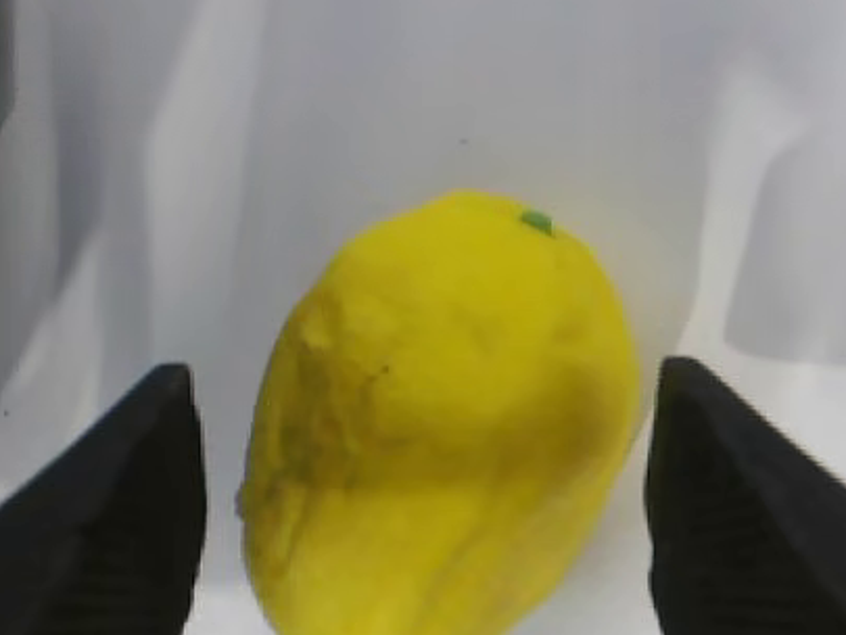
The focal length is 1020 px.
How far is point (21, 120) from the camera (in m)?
0.215
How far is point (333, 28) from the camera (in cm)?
17.5
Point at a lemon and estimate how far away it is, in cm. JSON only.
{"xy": [439, 431], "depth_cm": 12.3}
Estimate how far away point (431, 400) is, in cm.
12.3
